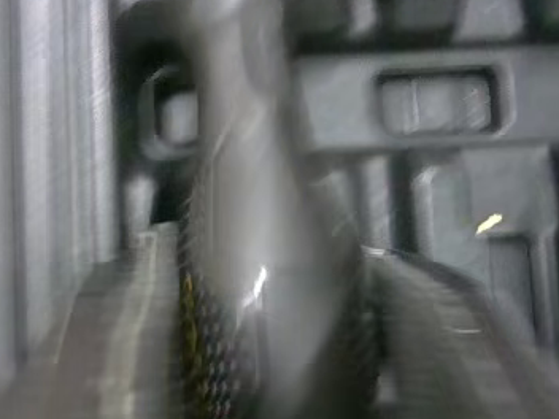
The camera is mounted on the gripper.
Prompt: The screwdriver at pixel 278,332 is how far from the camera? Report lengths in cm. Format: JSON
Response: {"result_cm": 7.3}

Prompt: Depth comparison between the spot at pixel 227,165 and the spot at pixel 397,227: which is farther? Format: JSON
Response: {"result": "spot at pixel 397,227"}

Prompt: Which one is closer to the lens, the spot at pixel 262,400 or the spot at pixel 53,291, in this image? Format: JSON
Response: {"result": "spot at pixel 262,400"}

